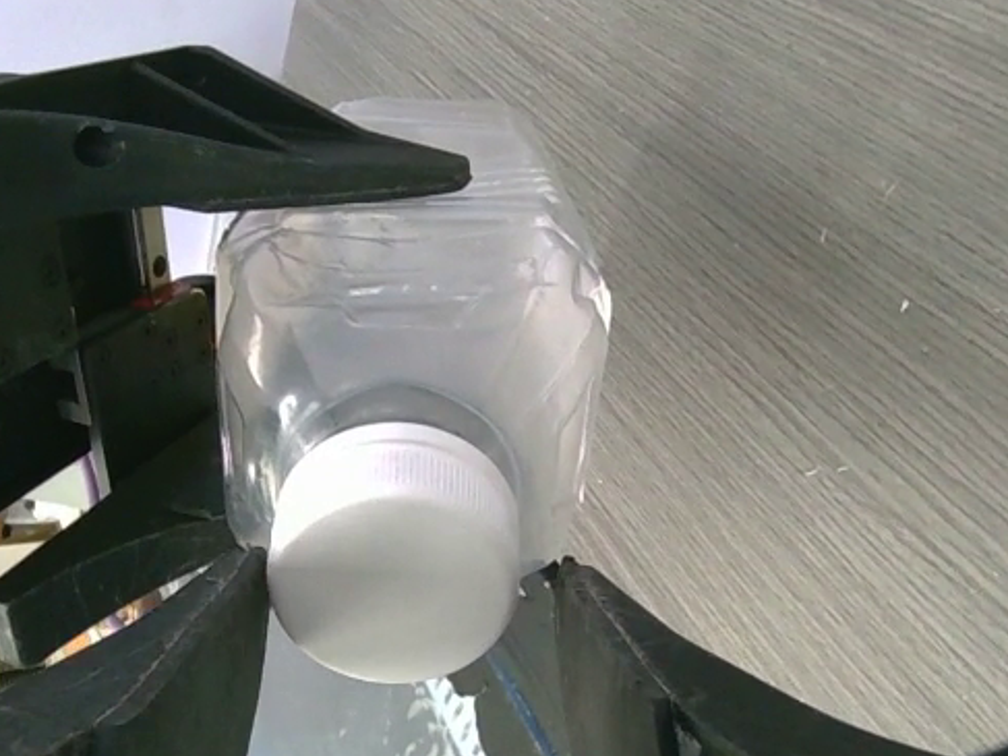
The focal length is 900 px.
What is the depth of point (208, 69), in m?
0.216
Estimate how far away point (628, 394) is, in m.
0.345
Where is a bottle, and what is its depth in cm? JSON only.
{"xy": [417, 311], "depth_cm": 17.0}
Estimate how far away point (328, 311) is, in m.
0.171
